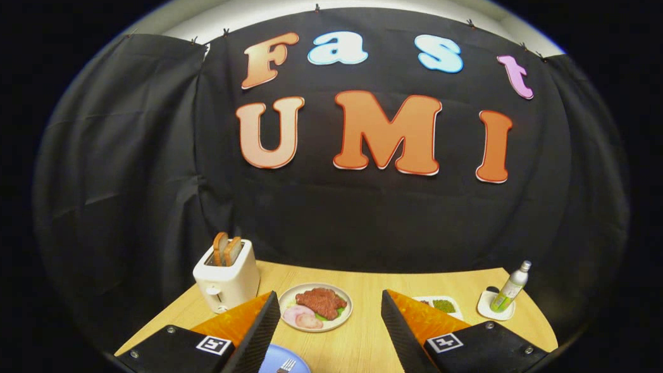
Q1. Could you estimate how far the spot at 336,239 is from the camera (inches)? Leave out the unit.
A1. 30.7

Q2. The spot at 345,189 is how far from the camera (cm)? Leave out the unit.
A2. 72.6

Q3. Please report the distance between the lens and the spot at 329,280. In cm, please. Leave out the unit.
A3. 59.9

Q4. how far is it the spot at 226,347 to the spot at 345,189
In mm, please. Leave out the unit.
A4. 684

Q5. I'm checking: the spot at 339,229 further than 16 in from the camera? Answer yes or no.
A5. Yes

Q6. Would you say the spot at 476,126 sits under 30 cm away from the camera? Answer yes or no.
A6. No

